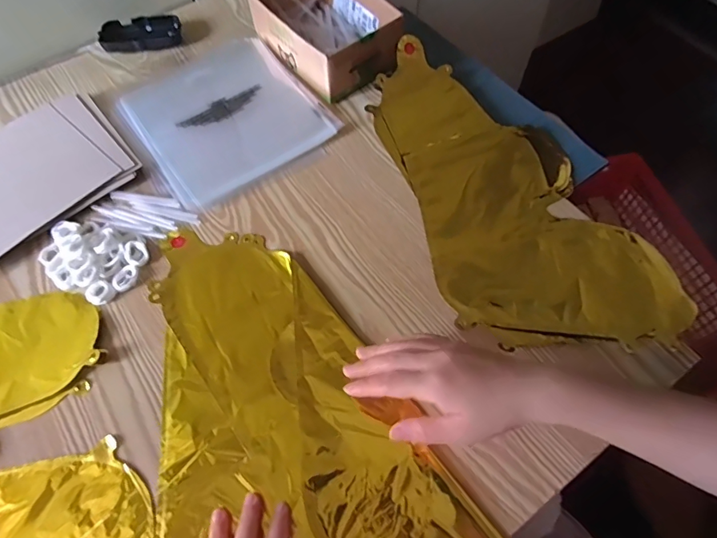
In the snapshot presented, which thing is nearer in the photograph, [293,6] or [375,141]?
[375,141]

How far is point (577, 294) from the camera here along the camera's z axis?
464 mm

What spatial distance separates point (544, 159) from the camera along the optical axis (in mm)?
567

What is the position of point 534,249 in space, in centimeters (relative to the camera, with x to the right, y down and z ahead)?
(18.9, -2.1, 49.4)

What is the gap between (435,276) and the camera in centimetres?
48.2

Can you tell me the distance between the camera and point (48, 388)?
42.9 centimetres

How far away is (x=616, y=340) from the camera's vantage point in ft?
1.460

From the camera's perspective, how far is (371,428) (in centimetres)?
40.6

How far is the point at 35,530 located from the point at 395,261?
39.7 cm

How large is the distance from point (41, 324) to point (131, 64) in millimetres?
395

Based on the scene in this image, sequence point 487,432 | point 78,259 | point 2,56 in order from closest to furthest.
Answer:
1. point 487,432
2. point 78,259
3. point 2,56

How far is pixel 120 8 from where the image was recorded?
0.664 metres

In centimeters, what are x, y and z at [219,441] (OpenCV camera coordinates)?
(-12.4, 15.3, 40.6)

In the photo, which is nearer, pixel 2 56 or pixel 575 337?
pixel 575 337

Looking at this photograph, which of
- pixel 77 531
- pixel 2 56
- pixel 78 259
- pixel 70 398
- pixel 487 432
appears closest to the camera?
pixel 487 432

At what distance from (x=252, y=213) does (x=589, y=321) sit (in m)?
0.373

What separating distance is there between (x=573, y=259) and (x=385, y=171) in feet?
0.761

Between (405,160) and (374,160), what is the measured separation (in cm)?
3.8

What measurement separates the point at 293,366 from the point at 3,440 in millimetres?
268

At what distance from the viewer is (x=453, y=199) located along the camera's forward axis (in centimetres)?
52.3

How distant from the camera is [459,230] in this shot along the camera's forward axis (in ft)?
1.664

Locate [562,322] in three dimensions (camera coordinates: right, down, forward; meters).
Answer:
(0.199, 0.053, 0.450)

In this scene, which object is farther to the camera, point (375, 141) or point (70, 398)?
point (375, 141)
